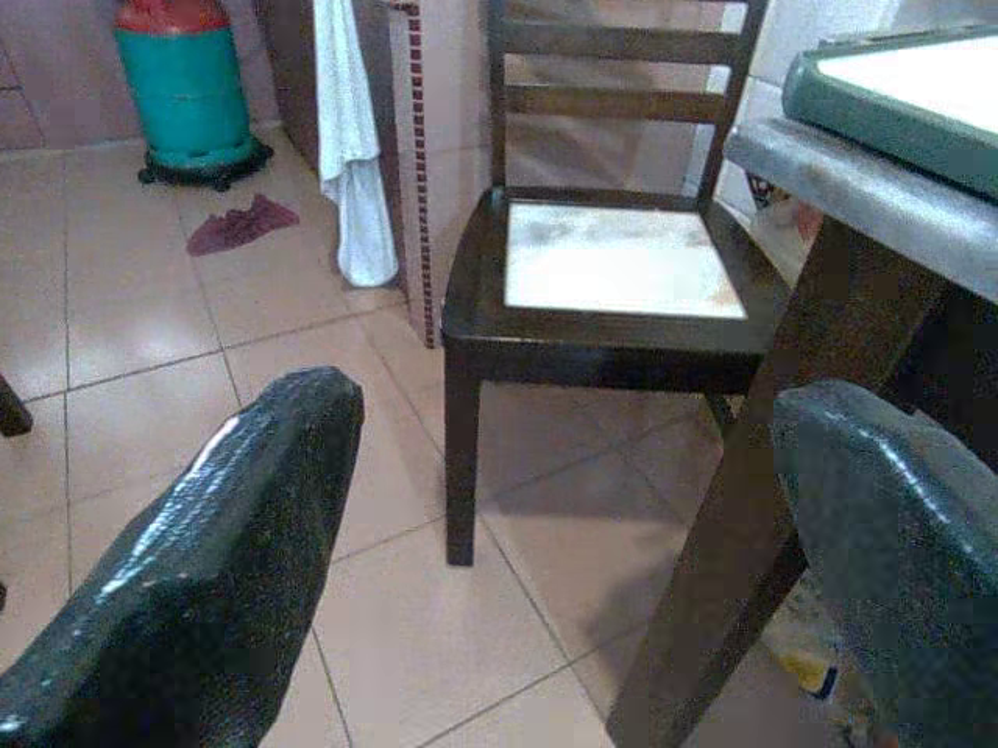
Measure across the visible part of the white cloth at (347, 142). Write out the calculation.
Physical size ≈ 10.2 cm
Endpoints: (320, 147), (377, 138)
Size in pixels = sqrt((377 - 320)^2 + (147 - 138)^2) = 58 px
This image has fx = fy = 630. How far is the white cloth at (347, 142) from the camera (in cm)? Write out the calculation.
Depth = focal length * physical size / size in pixels = 630 * 10.2 / 58 = 110.8 cm
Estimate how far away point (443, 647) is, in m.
0.81
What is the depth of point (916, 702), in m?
0.07
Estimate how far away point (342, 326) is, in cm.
127.3
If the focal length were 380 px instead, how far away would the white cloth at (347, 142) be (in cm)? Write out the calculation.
Depth = focal length * physical size / size in pixels = 380 * 10.2 / 58 = 66.8 cm
